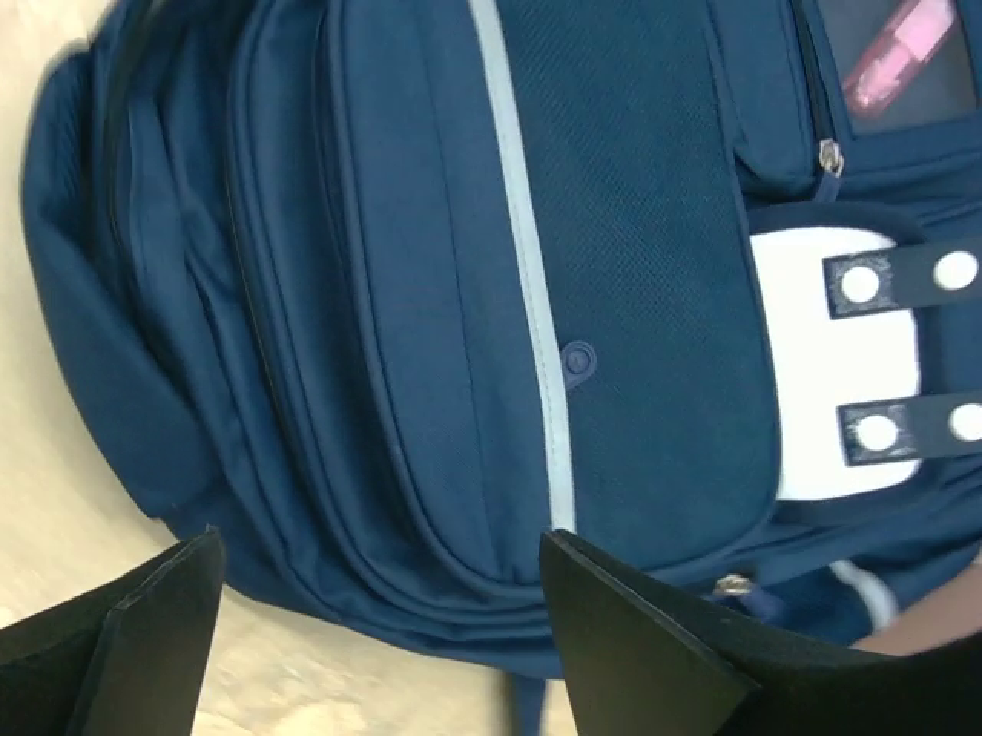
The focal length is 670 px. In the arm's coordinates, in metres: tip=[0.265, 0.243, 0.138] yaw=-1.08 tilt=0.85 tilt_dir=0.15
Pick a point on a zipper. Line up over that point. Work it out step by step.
Zipper: pixel (829, 161)
Spot straight below the gripper: (300, 500)
Gap right in the image ≈ 0.221 m
Gap up in the image ≈ 0.133 m
Image right, in the arm's axes = (cos(yaw), sin(yaw)) = (cos(-1.08), sin(-1.08)) = (0.471, -0.882)
Image up, in the arm's axes = (-sin(yaw), cos(yaw)) = (0.882, 0.471)
Move = gap right × image right + gap up × image up = 0.221 × (0.471, -0.882) + 0.133 × (0.882, 0.471) = (0.221, -0.132) m
New position = tip + move = (0.265, 0.243) + (0.221, -0.132) = (0.486, 0.111) m
Distance to move = √(0.221² + (-0.132)²) = 0.257 m
Lined up before moving (within 0.02 m)? 0.257 ≥ 0.02, so no
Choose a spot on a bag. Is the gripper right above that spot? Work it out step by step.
Bag: pixel (504, 275)
Spot straight below the gripper: (300, 500)
Gap right in the image ≈ 0.063 m
Gap up in the image ≈ 0.074 m
Image right, in the arm's axes = (cos(yaw), sin(yaw)) = (cos(-1.08), sin(-1.08)) = (0.471, -0.882)
Image up, in the arm's axes = (-sin(yaw), cos(yaw)) = (0.882, 0.471)
Move = gap right × image right + gap up × image up = 0.063 × (0.471, -0.882) + 0.074 × (0.882, 0.471) = (0.095, -0.021) m
New position = tip + move = (0.265, 0.243) + (0.095, -0.021) = (0.360, 0.222) m
Distance to move = √(0.095² + (-0.021)²) = 0.097 m
Lined up (within 0.02 m)? 0.097 ≥ 0.02, so no
